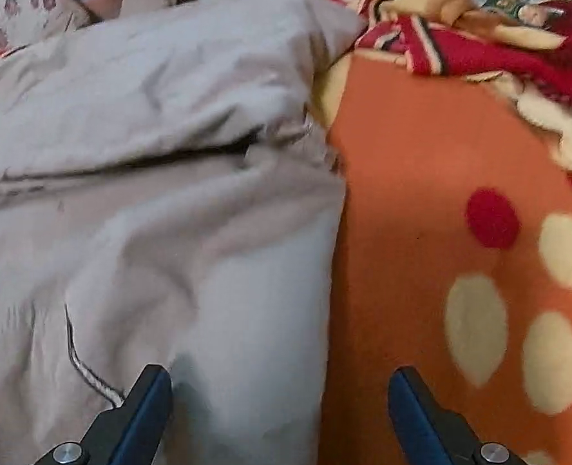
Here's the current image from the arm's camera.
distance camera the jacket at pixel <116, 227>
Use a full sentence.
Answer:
The distance between the camera and the jacket at pixel <116, 227> comes out to 138 millimeters.
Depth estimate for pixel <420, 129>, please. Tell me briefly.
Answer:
Pixel <420, 129> lies at roughly 194 millimeters from the camera.
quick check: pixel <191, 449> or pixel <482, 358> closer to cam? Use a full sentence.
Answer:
Pixel <191, 449> and pixel <482, 358> differ in depth, and the closer of them is pixel <191, 449>.
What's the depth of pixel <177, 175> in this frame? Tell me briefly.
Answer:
The range from the camera to pixel <177, 175> is 149 millimeters.
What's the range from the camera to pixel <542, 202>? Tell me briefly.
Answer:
The distance between the lens and pixel <542, 202> is 161 millimeters.
